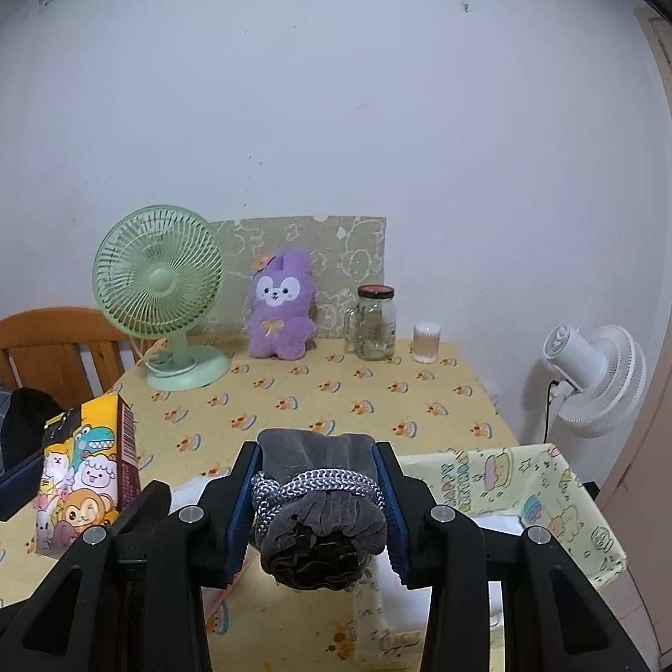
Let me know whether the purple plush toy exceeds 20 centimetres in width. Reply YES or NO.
NO

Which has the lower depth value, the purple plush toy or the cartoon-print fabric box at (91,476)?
the cartoon-print fabric box

